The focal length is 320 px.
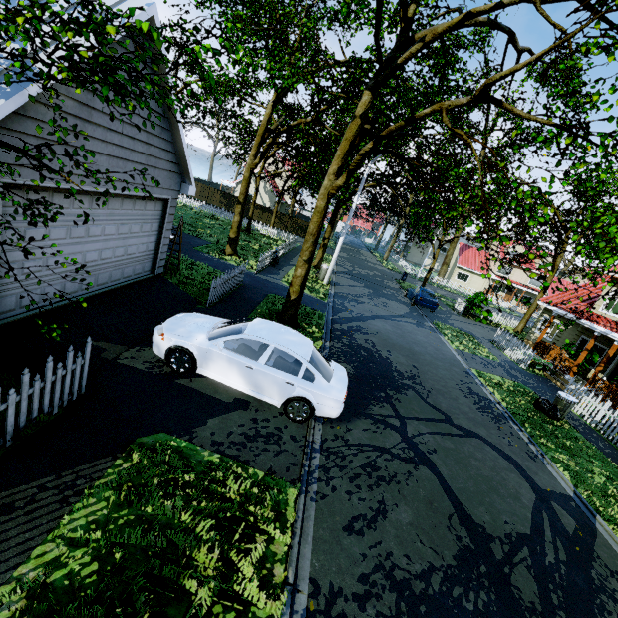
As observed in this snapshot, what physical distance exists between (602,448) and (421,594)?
10889 mm

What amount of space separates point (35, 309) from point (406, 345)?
43.2ft

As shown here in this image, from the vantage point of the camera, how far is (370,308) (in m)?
19.1

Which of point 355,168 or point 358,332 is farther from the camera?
point 358,332

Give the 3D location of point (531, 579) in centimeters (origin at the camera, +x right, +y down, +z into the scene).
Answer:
(370, 449, 530)

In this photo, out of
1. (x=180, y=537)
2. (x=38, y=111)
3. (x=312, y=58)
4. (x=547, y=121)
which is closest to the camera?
(x=180, y=537)

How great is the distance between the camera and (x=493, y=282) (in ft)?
163

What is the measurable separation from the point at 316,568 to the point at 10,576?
3.40m

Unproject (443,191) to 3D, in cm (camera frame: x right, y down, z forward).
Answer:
(425, -371, 1016)

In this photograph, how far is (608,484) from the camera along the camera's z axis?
889 cm

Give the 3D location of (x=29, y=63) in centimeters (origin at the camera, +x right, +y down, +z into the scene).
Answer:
(-411, -361, 468)

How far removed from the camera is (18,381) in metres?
5.27

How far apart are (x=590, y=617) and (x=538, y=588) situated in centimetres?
78

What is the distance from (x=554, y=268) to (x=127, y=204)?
29868 mm

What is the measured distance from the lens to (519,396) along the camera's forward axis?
13128 millimetres

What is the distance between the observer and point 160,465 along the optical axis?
15.7ft

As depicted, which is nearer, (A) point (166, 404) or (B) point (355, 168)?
(A) point (166, 404)

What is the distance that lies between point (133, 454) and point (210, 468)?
3.88 feet

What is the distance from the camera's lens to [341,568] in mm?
4427

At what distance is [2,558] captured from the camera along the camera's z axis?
10.6ft

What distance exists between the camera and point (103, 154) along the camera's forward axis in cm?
656

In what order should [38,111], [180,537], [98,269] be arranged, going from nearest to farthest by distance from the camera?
[180,537], [38,111], [98,269]

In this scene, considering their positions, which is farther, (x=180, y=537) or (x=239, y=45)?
(x=180, y=537)
